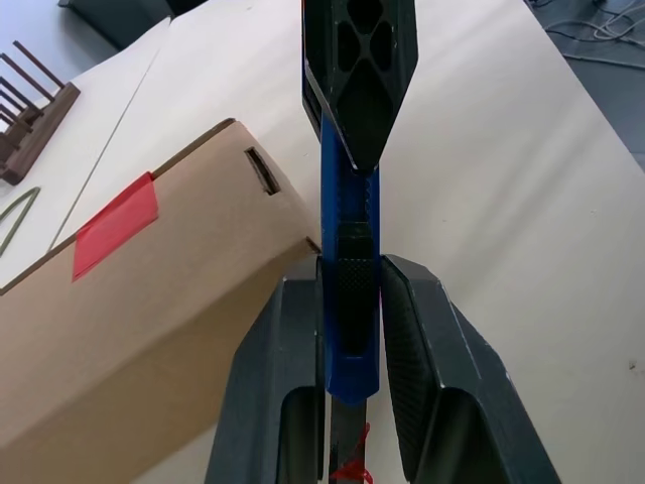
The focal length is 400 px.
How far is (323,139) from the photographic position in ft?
0.32

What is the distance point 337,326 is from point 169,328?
55 millimetres

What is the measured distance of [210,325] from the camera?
0.397 ft

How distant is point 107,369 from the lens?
12.1cm

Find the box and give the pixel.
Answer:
[151, 314]

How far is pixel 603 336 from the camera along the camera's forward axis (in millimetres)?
123

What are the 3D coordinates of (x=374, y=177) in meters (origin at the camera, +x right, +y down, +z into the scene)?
(0.013, -0.016, 0.097)

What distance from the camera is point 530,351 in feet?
0.43

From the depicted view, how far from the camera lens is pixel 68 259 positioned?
0.575ft

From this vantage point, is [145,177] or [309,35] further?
[145,177]

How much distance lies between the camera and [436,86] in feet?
0.83

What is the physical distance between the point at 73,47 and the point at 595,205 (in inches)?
42.97

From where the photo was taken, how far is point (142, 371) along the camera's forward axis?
0.410 feet

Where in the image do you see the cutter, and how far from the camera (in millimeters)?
[350,216], 99 millimeters

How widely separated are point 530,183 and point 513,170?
11 millimetres

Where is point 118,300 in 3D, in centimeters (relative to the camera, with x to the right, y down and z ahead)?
(-7.1, 2.0, 13.9)

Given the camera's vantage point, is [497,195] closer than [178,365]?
No

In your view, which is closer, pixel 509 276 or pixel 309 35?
pixel 309 35

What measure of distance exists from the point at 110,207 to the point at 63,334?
66mm
